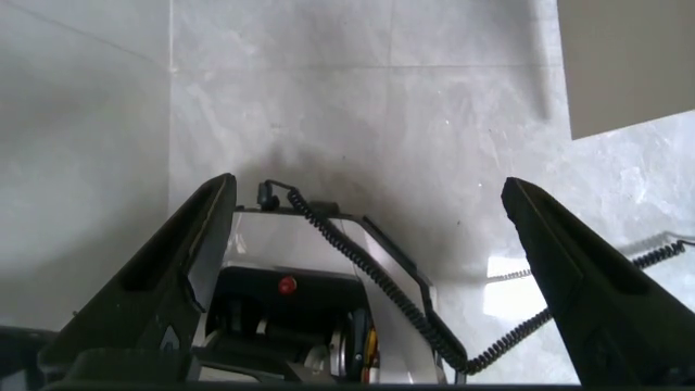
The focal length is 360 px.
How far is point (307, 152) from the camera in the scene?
853 millimetres

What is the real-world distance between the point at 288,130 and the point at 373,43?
280mm

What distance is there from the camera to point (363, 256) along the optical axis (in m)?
0.565

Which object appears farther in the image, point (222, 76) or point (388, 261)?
point (222, 76)

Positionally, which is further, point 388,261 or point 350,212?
point 350,212

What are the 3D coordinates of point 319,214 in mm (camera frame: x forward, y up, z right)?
(584, -32, -41)

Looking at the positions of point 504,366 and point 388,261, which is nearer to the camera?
point 388,261

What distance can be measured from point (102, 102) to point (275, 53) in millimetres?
396

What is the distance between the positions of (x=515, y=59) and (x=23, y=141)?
0.960 metres

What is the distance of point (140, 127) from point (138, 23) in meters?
0.239

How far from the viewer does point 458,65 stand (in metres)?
0.755

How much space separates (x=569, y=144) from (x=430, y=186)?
0.288 m

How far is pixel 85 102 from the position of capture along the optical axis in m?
0.733

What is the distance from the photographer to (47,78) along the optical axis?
67.0 cm

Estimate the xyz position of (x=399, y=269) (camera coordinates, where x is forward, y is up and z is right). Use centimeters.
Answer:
(57.6, -12.2, 8.8)

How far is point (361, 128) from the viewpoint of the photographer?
817 mm

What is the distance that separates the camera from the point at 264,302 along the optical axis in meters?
0.673

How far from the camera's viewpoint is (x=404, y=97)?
78.8cm

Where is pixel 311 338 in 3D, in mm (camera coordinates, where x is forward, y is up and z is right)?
(648, -263, -62)

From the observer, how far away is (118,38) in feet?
2.519
